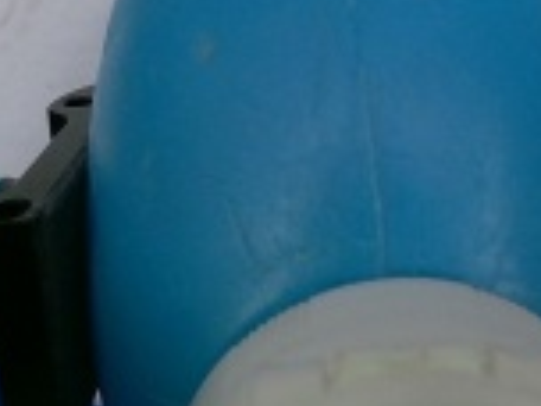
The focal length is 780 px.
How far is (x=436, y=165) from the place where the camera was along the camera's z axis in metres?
0.07

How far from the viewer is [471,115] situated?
73 millimetres

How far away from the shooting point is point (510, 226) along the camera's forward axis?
7.1cm

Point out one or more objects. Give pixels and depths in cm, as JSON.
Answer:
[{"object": "blue bottle", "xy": [361, 62], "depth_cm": 7.5}]

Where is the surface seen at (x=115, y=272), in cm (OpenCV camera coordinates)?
(-1.6, 0.7, 8.1)

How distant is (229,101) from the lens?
77mm

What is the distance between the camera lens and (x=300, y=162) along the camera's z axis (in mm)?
73

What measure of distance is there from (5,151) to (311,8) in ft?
0.58

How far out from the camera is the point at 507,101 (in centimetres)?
7.4

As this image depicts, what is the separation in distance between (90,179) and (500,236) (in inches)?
1.77

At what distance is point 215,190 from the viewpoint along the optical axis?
7.5cm

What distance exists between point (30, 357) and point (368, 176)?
4.0cm

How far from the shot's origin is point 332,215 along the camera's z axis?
0.07m

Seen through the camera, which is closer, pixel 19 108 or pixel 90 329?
pixel 90 329

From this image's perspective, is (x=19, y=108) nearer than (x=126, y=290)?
No

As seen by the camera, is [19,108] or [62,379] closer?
[62,379]

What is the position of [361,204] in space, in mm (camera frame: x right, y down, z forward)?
(8, 0, 71)
